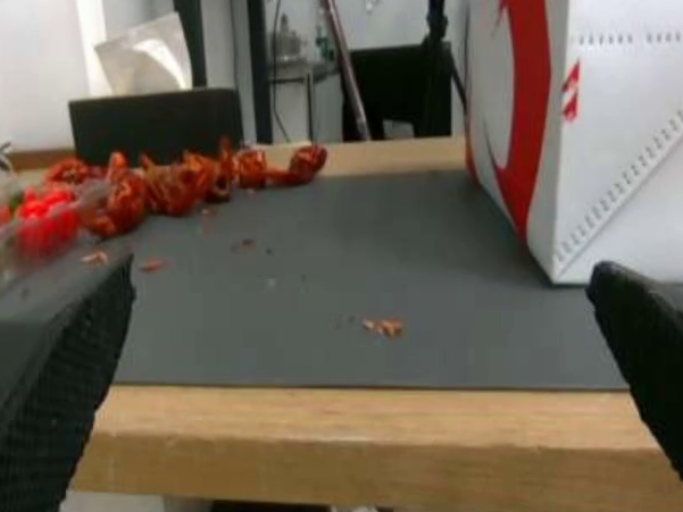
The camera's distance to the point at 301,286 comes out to thirty-three centimetres.
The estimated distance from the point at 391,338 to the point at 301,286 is eight centimetres.
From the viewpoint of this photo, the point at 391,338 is twenty-six centimetres away.
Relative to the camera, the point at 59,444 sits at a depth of nine centimetres.
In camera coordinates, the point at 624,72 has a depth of twenty-seven centimetres.
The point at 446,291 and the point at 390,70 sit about two hundred fifty centimetres from each other.
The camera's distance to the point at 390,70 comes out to two hundred seventy centimetres.
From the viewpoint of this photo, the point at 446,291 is thirty-one centimetres away.
